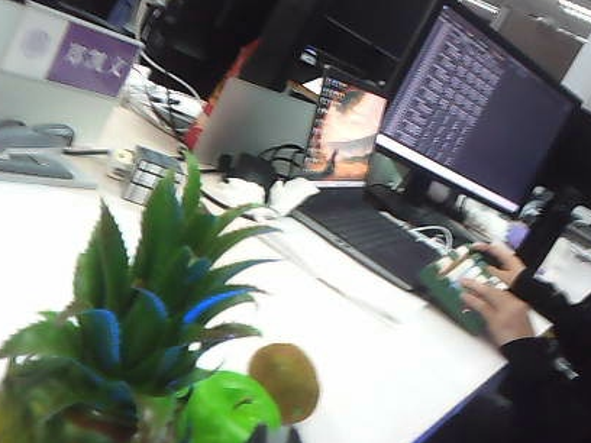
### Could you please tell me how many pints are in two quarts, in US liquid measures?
Four pints

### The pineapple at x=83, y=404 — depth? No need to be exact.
27 centimetres

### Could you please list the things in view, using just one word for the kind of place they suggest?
Office

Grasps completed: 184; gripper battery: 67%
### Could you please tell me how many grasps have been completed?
184 grasps

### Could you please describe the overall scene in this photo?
This is a tilted view of an office desk with a laptop, a large monitor and assorted cables on it. A spiky-leaved plant or pineapple top, a bright green apple-like fruit and a brown round fruit are in the foreground. On the right, a person's hands are holding a green object near the laptop.

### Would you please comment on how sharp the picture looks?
The picture is rather soft and blurry, with little fine detail visible.

